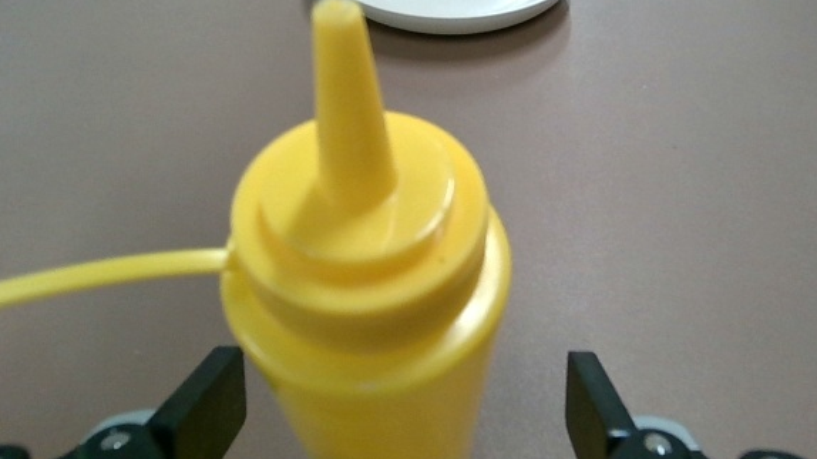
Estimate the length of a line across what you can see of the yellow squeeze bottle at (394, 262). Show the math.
Real size: about 4.1 cm
Edge pixels: (232, 225), (507, 288)
Size in pixels = sqrt((507 - 232)^2 + (288 - 225)^2) = 282 px
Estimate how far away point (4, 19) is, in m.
0.372
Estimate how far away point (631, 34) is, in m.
0.368
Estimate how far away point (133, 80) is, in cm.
33.0
